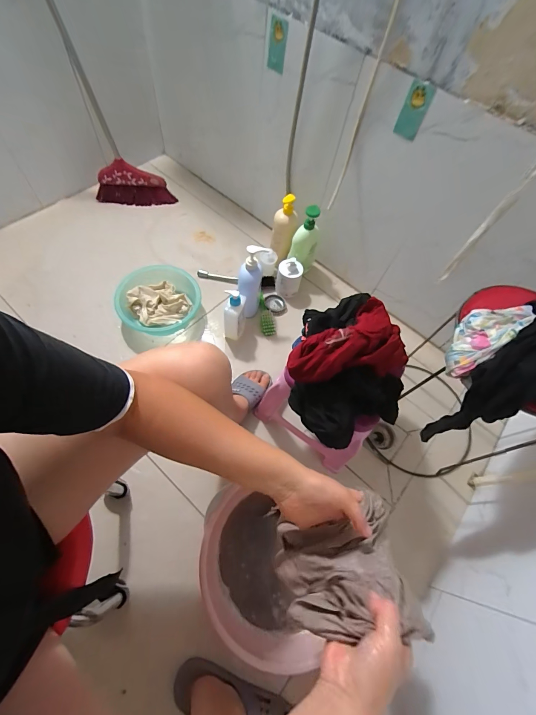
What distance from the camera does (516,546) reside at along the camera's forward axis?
645 millimetres

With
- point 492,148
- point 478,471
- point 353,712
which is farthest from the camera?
point 478,471

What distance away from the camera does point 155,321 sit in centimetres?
103.3

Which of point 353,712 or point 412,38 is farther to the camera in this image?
point 412,38

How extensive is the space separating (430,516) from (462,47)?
110.8 centimetres

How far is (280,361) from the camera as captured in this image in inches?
39.79

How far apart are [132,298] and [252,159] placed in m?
0.756

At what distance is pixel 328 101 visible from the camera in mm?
891

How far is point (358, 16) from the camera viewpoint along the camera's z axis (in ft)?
2.316

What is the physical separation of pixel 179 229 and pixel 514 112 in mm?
1093

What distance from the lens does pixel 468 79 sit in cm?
63.3

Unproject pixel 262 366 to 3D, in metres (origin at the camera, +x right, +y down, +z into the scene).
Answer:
(-0.017, 0.030, 1.016)

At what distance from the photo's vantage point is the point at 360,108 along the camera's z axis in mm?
811

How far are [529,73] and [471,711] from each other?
3.617 feet

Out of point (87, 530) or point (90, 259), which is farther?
point (90, 259)

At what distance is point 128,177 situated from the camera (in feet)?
4.031

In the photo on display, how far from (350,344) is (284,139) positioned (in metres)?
0.941

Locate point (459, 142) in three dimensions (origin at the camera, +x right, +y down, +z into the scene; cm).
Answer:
(44.4, -49.7, 71.8)

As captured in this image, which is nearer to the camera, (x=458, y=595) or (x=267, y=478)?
(x=267, y=478)

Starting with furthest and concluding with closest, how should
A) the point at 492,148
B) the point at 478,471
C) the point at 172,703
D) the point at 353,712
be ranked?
the point at 478,471 > the point at 492,148 > the point at 172,703 > the point at 353,712

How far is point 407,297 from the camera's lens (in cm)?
110.9

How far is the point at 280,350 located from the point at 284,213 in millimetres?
462

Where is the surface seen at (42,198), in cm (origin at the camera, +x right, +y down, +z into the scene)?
(-94.1, -66.4, 129.6)
